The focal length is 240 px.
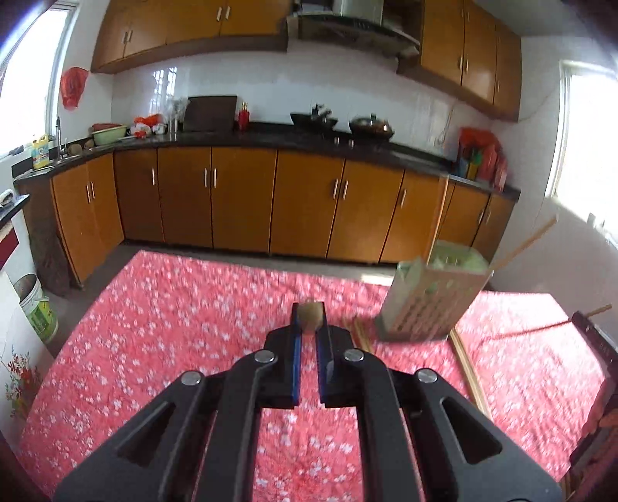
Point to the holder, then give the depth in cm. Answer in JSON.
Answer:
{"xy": [434, 299], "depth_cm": 27.4}

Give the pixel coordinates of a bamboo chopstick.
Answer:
(309, 313)

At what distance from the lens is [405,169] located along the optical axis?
4.253 ft

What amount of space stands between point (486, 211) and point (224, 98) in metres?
2.18

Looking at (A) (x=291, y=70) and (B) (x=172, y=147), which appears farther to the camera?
(A) (x=291, y=70)

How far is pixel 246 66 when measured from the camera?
1363 millimetres

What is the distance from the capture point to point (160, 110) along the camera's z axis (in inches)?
56.98

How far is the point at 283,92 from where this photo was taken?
58.98 inches

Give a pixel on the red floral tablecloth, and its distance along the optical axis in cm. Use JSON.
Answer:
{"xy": [174, 328], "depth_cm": 27.9}

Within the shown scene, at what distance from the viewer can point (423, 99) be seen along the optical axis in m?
1.53

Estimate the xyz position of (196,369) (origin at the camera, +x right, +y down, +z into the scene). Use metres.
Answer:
(-0.133, 0.141, 0.237)

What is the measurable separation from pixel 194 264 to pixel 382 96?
1874 millimetres

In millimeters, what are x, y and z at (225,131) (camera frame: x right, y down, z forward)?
(-608, -881, 1508)

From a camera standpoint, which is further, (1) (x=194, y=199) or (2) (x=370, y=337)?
(1) (x=194, y=199)

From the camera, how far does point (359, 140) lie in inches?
56.68

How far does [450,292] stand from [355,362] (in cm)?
26.4

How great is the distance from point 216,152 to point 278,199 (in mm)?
460

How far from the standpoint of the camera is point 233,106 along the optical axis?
4.861 ft

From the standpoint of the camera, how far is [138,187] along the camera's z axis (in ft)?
4.06

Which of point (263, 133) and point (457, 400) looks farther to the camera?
point (263, 133)
